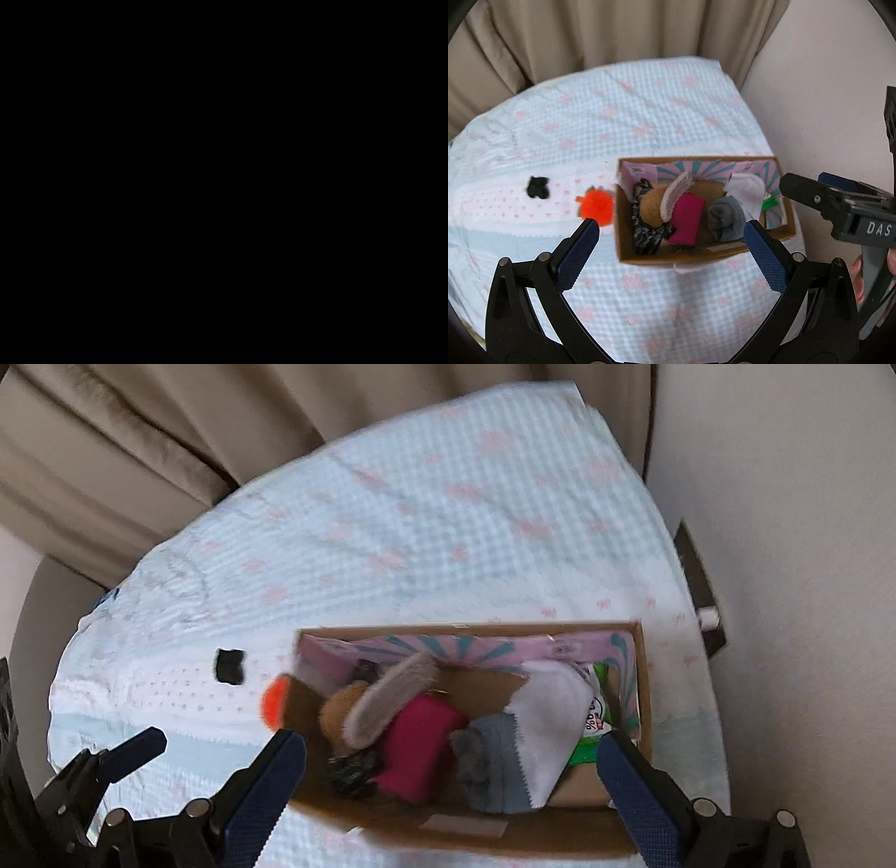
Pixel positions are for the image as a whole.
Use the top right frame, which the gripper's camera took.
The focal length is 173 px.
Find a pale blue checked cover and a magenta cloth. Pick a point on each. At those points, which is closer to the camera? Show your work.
Pale blue checked cover: pixel (616, 112), depth ≈ 44.9 cm
Magenta cloth: pixel (687, 220), depth ≈ 31.6 cm
Comparison: 31.6 < 44.9
Closer: magenta cloth
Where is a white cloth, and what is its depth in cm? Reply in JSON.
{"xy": [746, 190], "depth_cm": 32.8}
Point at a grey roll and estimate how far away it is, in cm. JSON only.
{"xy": [724, 221], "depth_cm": 30.4}
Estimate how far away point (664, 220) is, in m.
0.304
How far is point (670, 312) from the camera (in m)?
0.269
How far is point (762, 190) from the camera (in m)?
0.315
